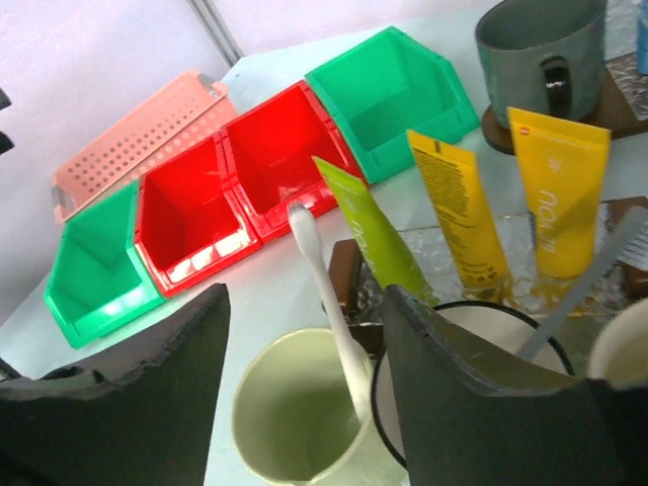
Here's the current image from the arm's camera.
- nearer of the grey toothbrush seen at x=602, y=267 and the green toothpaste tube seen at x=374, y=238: the grey toothbrush
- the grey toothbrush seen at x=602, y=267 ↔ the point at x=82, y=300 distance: 0.516 metres
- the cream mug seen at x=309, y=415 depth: 0.285 metres
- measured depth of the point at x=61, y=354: 0.505 metres
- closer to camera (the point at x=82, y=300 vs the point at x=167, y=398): the point at x=167, y=398
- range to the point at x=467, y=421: 0.075 metres
